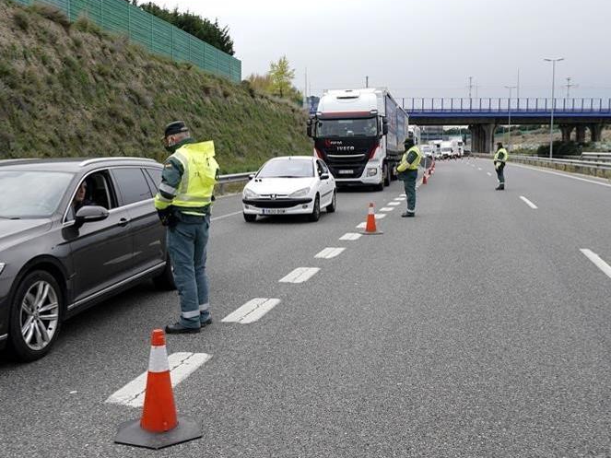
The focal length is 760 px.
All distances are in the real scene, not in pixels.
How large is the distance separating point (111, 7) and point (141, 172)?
27384 millimetres

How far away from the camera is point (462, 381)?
4900mm

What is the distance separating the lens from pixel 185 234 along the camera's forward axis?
6.29 metres

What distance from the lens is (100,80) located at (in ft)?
91.0

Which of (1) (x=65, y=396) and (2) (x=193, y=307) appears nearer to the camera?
(1) (x=65, y=396)

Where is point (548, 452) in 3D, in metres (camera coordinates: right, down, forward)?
(1.19, 1.09, 3.80)

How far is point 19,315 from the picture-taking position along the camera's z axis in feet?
16.9

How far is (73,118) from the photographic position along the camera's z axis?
24.0 meters

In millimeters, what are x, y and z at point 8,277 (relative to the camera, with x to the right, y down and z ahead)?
(-2009, 331, 5036)

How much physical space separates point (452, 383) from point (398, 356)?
69 cm

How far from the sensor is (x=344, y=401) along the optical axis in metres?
4.54

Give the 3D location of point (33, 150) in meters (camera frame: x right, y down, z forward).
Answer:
(-7.59, -2.18, 20.71)

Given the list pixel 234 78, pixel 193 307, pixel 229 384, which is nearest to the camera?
pixel 229 384

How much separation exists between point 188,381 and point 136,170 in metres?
3.44

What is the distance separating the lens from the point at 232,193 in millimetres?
24495

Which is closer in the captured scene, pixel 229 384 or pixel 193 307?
pixel 229 384

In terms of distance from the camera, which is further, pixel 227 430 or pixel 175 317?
pixel 175 317

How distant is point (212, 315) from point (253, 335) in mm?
877

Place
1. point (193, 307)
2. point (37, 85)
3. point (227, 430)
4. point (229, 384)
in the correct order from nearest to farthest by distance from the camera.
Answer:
point (227, 430), point (229, 384), point (193, 307), point (37, 85)

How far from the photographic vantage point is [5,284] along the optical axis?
500 centimetres

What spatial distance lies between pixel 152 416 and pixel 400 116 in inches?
1181

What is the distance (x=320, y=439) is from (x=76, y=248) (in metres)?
2.97

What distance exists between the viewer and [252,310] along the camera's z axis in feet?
23.2
